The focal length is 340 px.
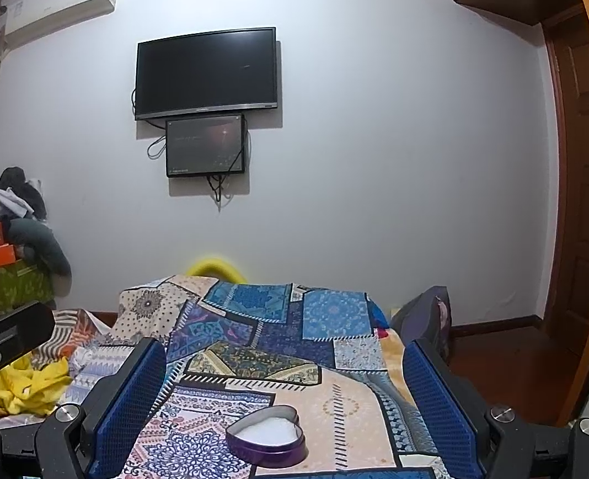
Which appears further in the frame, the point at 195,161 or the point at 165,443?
the point at 195,161

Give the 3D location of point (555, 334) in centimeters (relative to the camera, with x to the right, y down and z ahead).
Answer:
(166.3, 57.5, 163.1)

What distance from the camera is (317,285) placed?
177.1 centimetres

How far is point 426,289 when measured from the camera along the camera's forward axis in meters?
1.805

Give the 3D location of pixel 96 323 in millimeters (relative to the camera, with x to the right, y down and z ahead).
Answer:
(-731, 304, 1081)

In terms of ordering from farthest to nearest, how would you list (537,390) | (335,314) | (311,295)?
(537,390), (311,295), (335,314)

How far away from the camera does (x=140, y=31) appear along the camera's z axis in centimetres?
150.2

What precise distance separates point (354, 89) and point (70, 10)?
1.739 m

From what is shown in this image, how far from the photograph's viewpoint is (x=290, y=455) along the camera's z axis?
1.106ft

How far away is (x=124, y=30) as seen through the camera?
1.493m

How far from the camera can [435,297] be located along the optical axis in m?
1.564

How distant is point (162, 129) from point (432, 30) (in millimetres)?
1586

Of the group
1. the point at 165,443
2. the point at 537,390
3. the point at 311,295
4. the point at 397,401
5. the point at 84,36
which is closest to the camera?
the point at 165,443

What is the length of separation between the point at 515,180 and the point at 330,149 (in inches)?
45.56

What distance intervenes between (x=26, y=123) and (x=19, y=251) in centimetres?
83.2

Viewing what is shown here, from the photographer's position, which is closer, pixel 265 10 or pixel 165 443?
pixel 165 443

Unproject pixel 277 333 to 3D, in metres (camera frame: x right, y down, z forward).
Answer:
(-0.046, 0.258, 0.918)

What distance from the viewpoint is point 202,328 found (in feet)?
2.643

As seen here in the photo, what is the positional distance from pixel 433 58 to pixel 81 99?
6.503 feet

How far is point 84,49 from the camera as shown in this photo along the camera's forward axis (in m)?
1.494

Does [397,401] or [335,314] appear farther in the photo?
[335,314]

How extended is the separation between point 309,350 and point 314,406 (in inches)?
14.87

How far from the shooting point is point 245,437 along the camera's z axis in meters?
0.379
